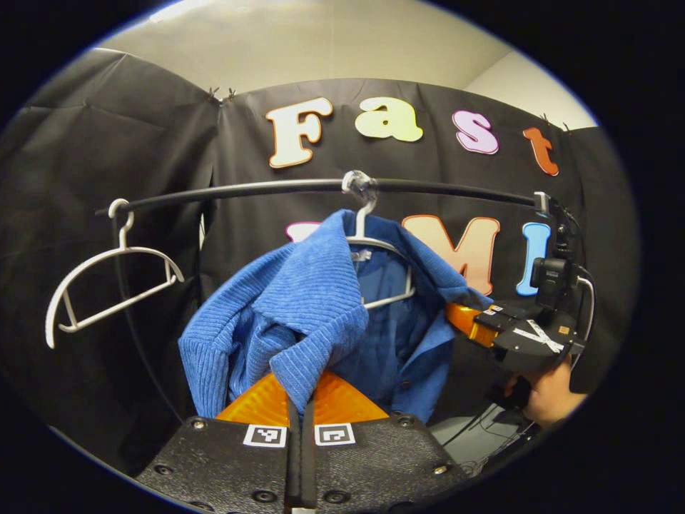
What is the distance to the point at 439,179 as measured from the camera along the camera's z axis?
0.636m

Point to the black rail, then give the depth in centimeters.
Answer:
[272, 189], 24.6 centimeters

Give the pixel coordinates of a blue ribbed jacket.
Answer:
(307,314)

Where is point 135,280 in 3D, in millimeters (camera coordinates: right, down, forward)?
(-573, 73, 440)

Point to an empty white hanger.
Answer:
(108, 278)

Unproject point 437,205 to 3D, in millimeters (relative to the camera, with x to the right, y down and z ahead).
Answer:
(295, -175, 638)

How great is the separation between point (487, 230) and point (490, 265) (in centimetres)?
12.3

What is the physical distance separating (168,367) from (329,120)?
1.188 meters

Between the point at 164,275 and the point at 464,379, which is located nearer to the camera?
the point at 164,275

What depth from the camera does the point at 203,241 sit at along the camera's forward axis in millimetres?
721

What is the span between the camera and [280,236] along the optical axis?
746mm

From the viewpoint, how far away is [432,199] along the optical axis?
2.100 ft

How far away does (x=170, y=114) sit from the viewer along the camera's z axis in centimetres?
44.6

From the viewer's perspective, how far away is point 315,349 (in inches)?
4.26

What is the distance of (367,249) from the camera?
10.99 inches

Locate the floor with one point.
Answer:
[479, 442]

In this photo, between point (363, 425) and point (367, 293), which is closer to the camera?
point (363, 425)

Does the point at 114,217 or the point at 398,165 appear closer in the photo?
the point at 114,217

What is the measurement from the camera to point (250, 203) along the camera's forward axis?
75.4 centimetres

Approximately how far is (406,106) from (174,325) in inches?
47.96

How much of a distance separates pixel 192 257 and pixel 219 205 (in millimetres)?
237
